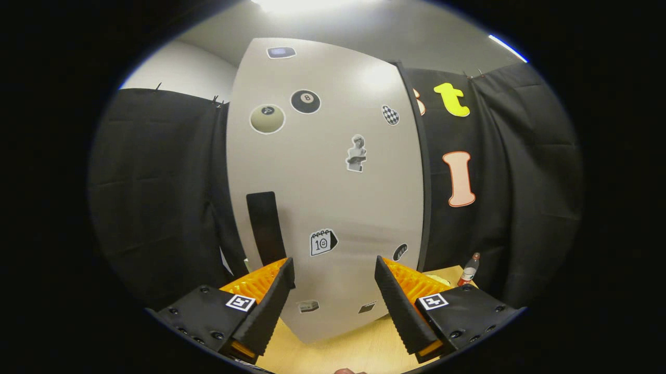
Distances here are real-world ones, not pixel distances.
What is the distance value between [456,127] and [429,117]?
16.2cm

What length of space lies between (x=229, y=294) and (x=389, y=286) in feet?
0.351

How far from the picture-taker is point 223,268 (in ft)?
2.577

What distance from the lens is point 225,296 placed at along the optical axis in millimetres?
63

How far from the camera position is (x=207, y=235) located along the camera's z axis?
0.748 m

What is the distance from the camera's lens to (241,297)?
67 millimetres

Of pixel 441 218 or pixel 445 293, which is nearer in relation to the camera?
pixel 445 293

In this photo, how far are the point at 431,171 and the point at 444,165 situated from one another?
8.1 centimetres

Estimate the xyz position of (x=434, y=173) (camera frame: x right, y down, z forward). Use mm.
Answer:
(466, -111, 720)

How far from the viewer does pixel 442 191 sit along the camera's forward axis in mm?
716

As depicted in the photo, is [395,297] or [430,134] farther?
[430,134]

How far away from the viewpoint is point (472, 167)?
25.95 inches

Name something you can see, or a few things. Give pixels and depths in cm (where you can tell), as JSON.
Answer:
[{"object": "shoe cabinet door", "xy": [322, 171]}, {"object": "dark handle", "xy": [266, 228]}, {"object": "small bottle", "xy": [470, 270], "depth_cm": 42.5}, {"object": "wooden table", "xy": [343, 353]}]

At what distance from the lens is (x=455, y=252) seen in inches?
27.62

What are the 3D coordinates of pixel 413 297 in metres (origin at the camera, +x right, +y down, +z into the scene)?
(0.046, 0.073, 0.078)

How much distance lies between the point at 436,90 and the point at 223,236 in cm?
159.0

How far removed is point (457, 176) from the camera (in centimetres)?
69.0
